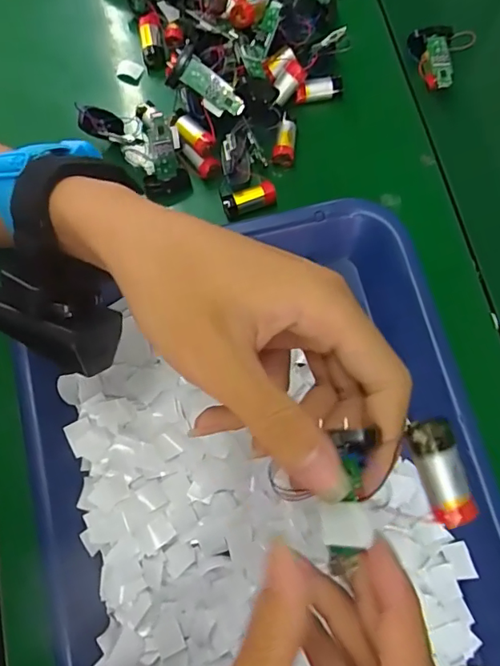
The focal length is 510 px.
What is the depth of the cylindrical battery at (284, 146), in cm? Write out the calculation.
Endpoints: (286, 119), (282, 166)
Real span ≈ 3.4 cm
Span in the image = √((286 - 282)² + (166 - 119)²) = 47 px
Depth = focal length × real span / span in the image = 510 × 3.4 / 47 = 36.9 cm
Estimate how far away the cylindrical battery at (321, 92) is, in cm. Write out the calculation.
Endpoints: (296, 93), (342, 86)
Real span ≈ 3.5 cm
Span in the image = √((342 - 296)² + (93 - 86)²) = 47 px
Depth = focal length × real span / span in the image = 510 × 3.5 / 47 = 38.0 cm
